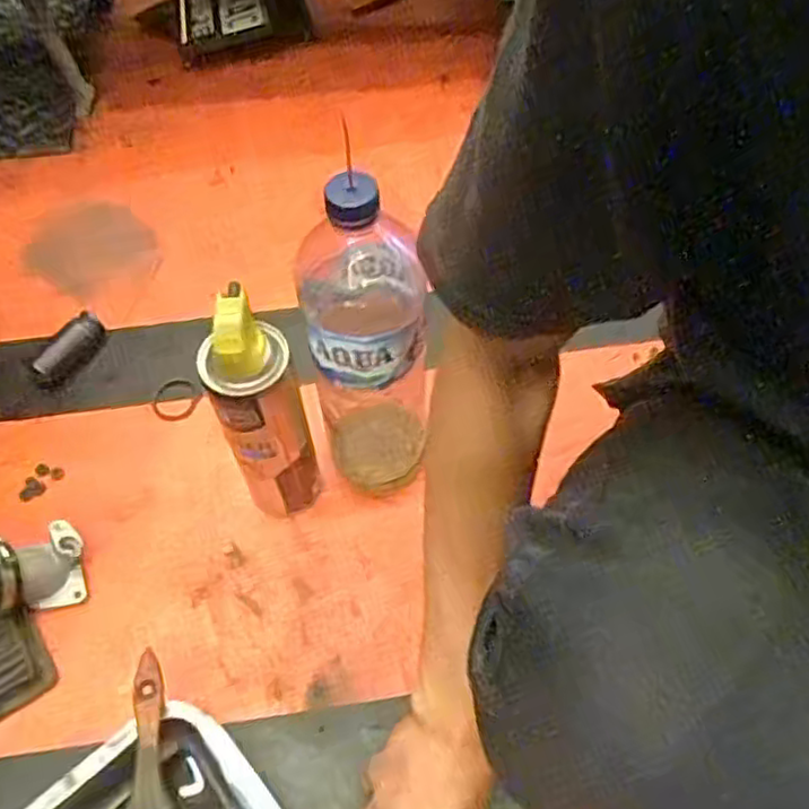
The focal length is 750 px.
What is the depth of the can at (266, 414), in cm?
56.6
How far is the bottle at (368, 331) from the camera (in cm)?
55.5
